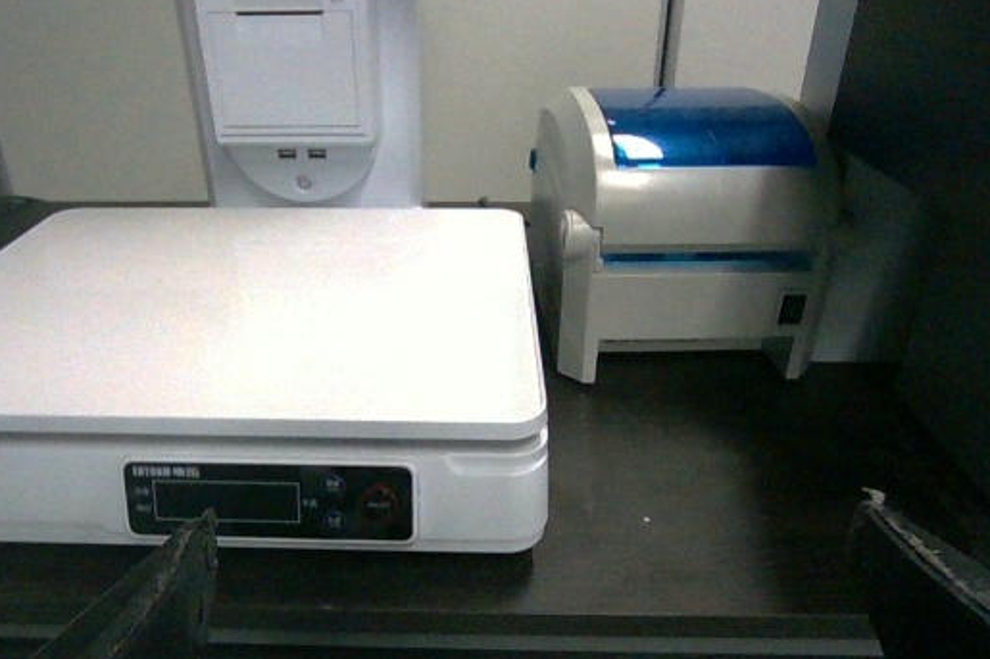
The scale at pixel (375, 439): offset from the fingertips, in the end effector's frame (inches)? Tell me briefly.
Move 1.8in left, 5.2in down and 8.1in forward.

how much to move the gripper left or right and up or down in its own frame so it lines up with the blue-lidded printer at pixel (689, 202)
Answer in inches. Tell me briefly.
You'd move 5.0in right and 3.1in down.

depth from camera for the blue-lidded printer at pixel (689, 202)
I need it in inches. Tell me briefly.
About 18.2in.

